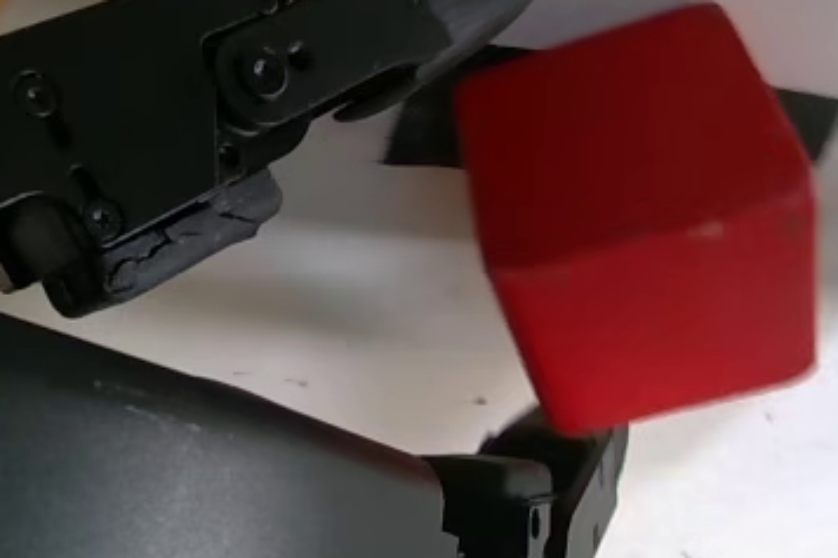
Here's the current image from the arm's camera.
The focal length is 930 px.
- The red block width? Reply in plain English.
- I'd estimate 4.6 centimetres.
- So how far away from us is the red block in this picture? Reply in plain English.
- The red block sits about 13.7 centimetres away.
